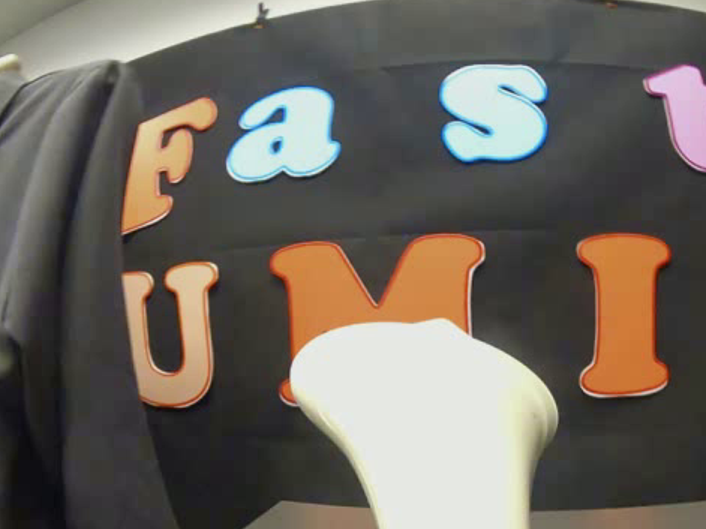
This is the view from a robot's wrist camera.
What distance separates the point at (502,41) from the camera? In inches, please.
36.4 inches

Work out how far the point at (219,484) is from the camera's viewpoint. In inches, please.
34.7 inches

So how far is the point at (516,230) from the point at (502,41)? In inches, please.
19.7 inches

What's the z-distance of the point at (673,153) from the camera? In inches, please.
31.6 inches

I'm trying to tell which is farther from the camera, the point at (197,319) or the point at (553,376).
the point at (197,319)

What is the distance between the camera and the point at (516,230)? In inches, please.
32.9 inches

